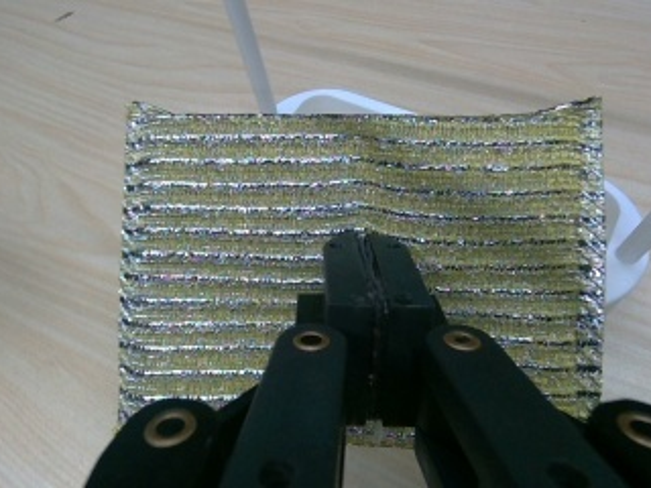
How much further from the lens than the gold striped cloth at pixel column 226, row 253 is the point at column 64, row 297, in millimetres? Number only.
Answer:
104
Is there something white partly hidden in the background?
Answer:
Yes, part of a white object can be seen in the background.
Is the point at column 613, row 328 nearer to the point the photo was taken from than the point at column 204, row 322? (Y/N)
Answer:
N.
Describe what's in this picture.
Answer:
A black gripper is in front of a rectangular gold pad with shiny silver stripes. Behind the pad, parts of a white object with pale rods show at the top and right. The surface underneath has a light wood grain.
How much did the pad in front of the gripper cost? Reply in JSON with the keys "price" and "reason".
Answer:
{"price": null, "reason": "The photo doesn't show what the pad cost, so I can't tell."}
